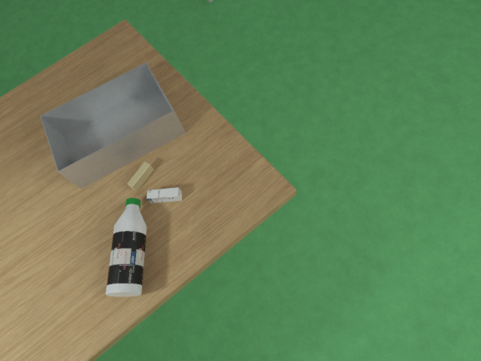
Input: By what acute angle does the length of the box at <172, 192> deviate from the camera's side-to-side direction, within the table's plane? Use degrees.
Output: 2
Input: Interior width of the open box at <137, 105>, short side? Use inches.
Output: 6.5
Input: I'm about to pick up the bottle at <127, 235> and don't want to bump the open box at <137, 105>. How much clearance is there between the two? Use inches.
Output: 4.2
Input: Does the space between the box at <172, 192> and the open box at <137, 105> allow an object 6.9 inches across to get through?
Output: No
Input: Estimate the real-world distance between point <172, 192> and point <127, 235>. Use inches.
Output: 4.8
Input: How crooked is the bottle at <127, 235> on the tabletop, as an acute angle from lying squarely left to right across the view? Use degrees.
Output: 87
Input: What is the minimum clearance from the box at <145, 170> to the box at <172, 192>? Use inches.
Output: 1.4
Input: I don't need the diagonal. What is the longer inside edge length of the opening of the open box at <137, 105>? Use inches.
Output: 10.4
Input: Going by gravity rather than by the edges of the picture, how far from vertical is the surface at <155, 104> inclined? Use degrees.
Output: 90
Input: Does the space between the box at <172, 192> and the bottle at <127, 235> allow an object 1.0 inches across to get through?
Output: No
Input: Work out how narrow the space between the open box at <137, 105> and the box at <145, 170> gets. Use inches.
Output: 1.3
